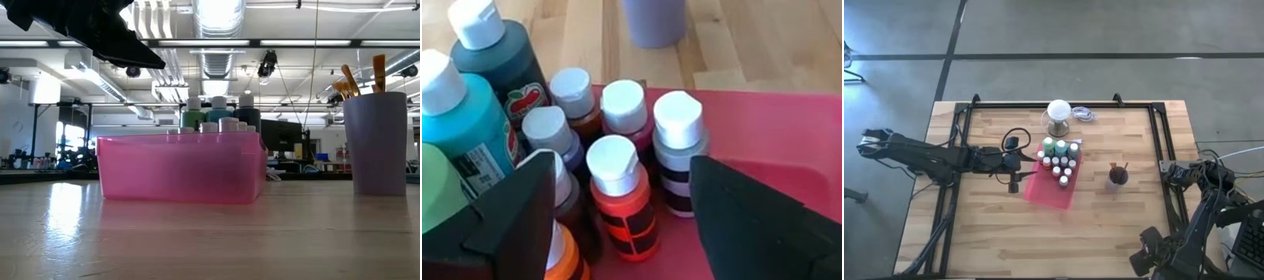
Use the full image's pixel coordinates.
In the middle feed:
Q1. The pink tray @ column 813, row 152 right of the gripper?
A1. yes

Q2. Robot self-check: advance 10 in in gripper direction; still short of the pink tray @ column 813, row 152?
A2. no

